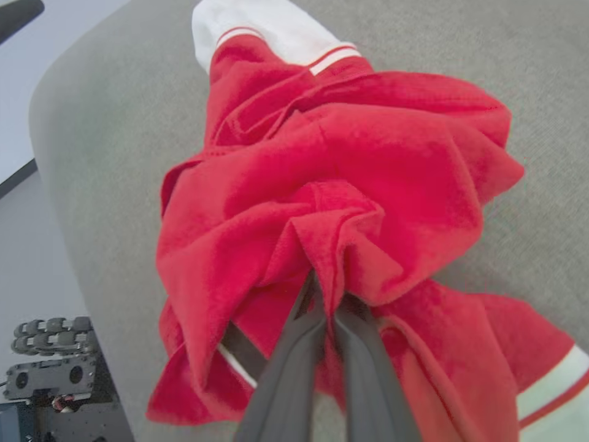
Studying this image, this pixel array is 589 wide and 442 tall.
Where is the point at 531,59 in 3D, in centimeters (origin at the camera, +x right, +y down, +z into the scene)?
(16.9, -11.6, 19.7)

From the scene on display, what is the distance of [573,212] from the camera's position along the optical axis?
15.0cm

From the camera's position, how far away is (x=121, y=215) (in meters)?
0.263

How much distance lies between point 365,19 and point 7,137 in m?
0.889

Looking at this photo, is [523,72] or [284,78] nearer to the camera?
[284,78]

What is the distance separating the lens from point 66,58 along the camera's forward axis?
0.379 meters

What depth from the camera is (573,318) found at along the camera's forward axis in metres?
0.134

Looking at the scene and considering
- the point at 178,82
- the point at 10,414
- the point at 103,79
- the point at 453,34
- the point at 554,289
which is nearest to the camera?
the point at 554,289

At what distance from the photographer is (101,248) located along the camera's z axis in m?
0.264

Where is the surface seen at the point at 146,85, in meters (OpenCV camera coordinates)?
(-0.139, -0.129, 0.303)

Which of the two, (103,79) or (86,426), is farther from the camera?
(86,426)

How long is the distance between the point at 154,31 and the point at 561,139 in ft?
1.260

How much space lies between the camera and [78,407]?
433mm

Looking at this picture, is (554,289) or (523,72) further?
(523,72)

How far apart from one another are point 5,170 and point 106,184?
2.510 ft

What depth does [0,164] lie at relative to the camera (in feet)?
2.591

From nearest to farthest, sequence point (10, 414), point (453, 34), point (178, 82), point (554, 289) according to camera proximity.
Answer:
point (554, 289) < point (453, 34) < point (178, 82) < point (10, 414)

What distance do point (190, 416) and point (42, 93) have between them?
0.410 metres

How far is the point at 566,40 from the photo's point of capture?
0.651 feet

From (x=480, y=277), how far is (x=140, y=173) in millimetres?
264

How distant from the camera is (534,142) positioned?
0.170m

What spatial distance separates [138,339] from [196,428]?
76 mm

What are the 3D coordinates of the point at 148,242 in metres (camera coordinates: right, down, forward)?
(-0.108, 0.016, 0.241)
